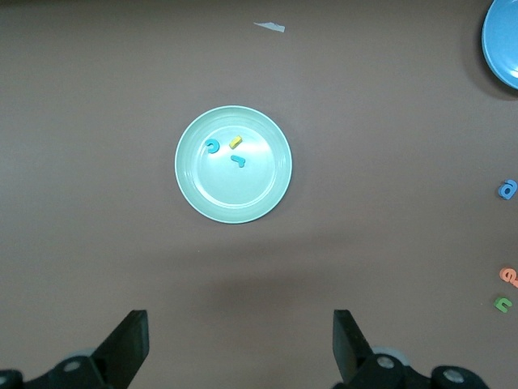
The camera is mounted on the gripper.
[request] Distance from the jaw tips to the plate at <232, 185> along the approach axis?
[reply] about 39.2 cm
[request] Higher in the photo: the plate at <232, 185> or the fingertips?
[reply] the plate at <232, 185>
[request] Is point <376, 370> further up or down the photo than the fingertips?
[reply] down
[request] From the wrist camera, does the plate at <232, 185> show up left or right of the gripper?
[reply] left
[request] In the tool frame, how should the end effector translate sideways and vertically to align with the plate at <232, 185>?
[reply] 4.1 cm to the left, 4.9 cm up
